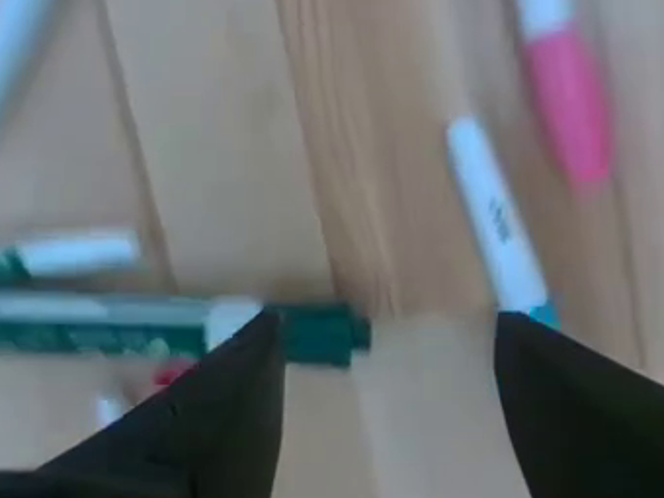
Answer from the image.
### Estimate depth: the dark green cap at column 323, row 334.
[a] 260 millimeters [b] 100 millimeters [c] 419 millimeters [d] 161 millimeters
d

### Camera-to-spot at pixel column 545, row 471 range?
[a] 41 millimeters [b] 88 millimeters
b

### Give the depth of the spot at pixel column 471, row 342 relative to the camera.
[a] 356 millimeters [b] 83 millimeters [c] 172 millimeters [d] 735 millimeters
c

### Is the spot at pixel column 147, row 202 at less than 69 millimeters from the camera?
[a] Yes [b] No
b

